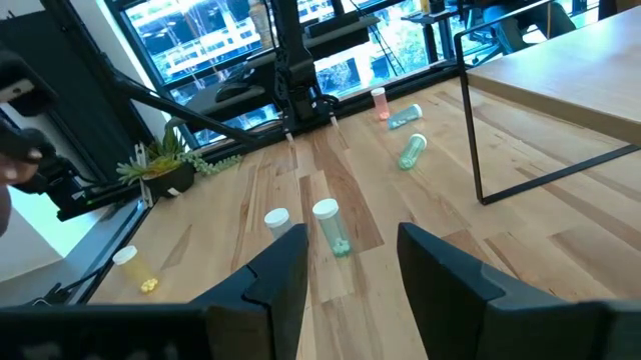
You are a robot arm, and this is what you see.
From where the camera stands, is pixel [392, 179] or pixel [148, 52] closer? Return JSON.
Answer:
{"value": "pixel [392, 179]"}
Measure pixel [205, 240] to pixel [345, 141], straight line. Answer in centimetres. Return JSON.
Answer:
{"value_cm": 30.5}
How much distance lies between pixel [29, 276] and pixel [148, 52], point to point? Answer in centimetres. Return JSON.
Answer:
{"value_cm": 221.4}
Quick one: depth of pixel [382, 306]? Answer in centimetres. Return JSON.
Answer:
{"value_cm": 28.3}
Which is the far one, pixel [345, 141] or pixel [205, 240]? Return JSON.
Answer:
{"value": "pixel [345, 141]"}
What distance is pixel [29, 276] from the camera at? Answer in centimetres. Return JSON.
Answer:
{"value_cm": 235.5}
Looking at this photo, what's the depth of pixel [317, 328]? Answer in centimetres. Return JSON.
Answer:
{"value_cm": 28.4}
